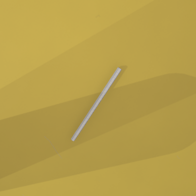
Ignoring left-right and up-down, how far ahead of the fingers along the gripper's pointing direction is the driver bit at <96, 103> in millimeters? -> 82
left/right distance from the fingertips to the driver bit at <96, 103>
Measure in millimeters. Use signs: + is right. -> +6
